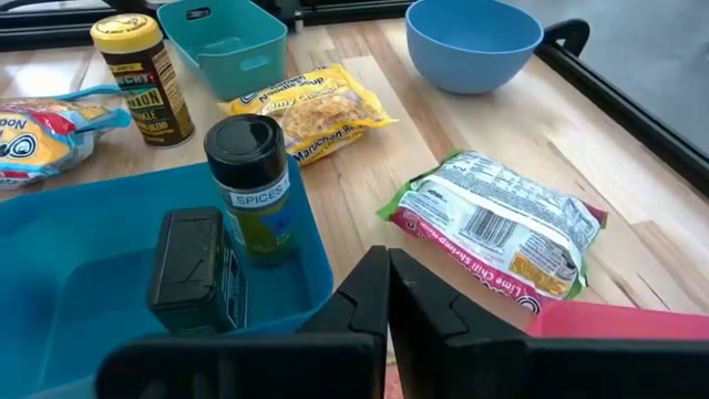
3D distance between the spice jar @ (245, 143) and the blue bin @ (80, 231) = 0.149 m.
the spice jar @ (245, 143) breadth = 0.040 m.
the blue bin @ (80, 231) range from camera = 0.248 m.
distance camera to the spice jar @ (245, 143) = 0.199 m.
